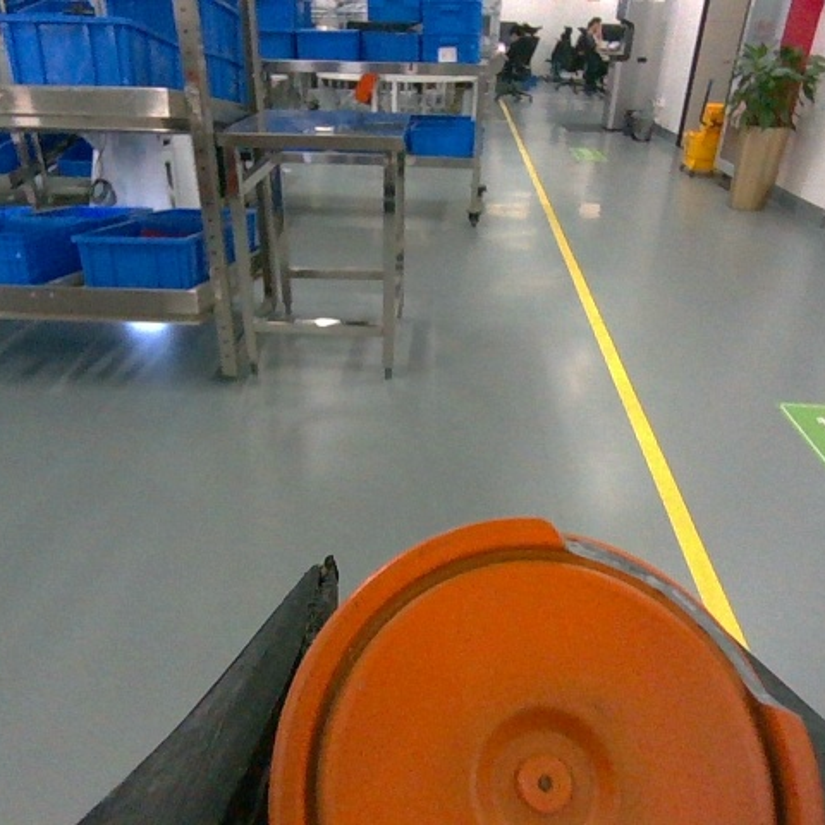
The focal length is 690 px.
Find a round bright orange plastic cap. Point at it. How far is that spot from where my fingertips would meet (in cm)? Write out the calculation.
Where the fingertips would meet: pixel (467, 584), depth ≈ 10.1 cm
Round bright orange plastic cap: pixel (518, 674), depth ≈ 6.6 cm
Forward = object depth − fingertip depth = 6.6 − 10.1 = -3.5 cm
Right of the fingertips ≈ 0.2 cm
Down from the fingertips ≈ 0.1 cm
Distance = √(forward² + right² + down²) = √((-3.5)² + 0.2² + 0.1²) = 3.5 cm
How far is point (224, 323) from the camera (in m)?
2.242
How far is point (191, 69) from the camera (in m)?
1.852
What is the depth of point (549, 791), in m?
0.063
